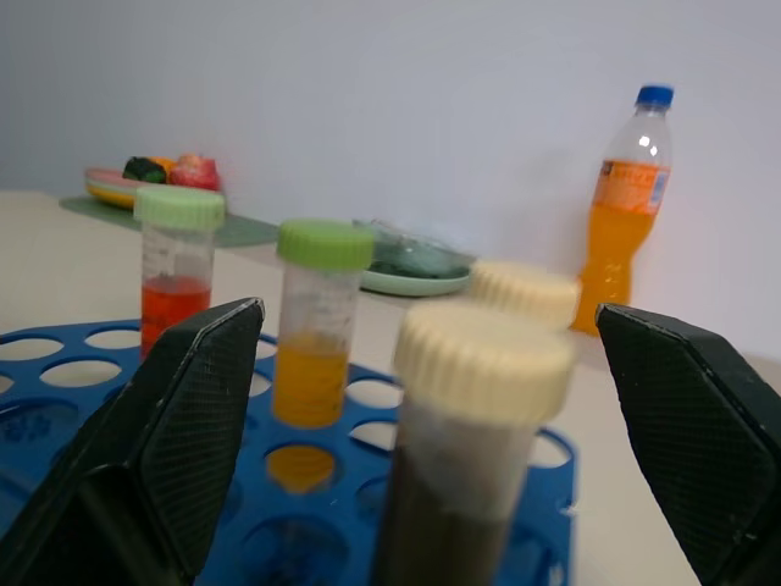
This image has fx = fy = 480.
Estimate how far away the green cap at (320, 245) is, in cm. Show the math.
Physical size ≈ 3.3 cm
Endpoints: (277, 245), (372, 245)
Size in pixels = 372 − 277 = 95 px
Distance from the camera = focal length × physical size / size in pixels = 480 × 3.3 / 95 = 16.7 cm
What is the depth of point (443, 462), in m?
0.09
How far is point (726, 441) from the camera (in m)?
0.06
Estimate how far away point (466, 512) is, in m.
0.09
